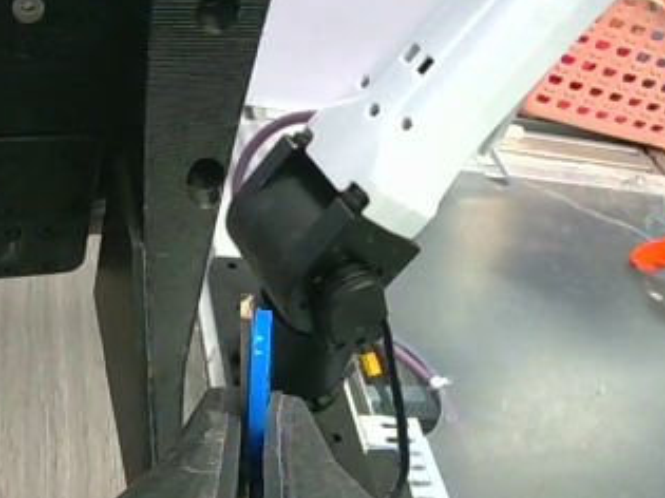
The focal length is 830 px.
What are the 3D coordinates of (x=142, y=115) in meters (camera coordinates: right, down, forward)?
(-0.034, -0.024, 0.149)

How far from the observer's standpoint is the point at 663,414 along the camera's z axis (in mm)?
585

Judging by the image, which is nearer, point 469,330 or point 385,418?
point 385,418

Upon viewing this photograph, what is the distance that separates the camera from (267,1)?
0.147 metres

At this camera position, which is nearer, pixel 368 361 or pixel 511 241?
pixel 368 361

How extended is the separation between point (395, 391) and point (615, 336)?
10.90 inches

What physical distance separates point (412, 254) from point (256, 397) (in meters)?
0.295

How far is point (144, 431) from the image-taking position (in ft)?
0.544

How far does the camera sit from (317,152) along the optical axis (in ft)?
1.307

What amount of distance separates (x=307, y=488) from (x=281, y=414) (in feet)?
0.102

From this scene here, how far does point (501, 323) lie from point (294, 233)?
10.28 inches

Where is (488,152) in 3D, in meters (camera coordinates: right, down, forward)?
(0.145, -0.089, 0.800)

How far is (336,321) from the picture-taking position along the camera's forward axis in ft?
1.313

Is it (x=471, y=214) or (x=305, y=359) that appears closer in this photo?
(x=305, y=359)

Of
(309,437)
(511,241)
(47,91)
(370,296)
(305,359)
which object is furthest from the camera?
(511,241)

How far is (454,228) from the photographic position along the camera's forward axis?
0.685 m

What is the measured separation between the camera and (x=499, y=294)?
0.636 m

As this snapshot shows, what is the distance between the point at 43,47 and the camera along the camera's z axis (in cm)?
15.0

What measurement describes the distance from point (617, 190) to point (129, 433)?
2.382 ft

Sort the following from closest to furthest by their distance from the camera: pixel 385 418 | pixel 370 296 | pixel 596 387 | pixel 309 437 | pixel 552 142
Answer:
1. pixel 309 437
2. pixel 370 296
3. pixel 385 418
4. pixel 596 387
5. pixel 552 142

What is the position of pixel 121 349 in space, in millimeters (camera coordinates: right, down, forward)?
(-45, 22, 174)

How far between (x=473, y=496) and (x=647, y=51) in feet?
1.731

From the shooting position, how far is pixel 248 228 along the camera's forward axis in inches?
16.34
